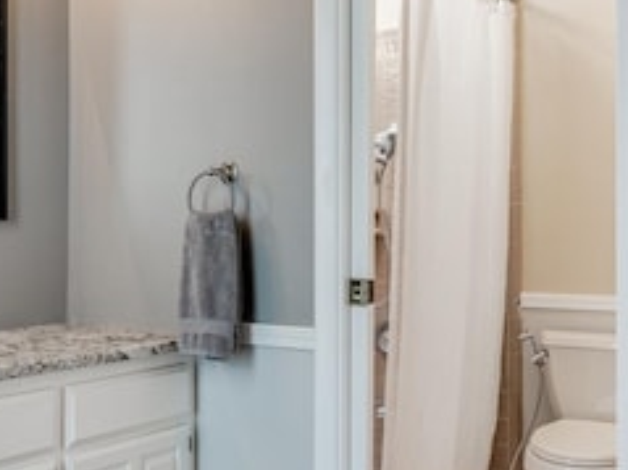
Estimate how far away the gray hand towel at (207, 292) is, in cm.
206.6
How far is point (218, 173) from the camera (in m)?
2.18
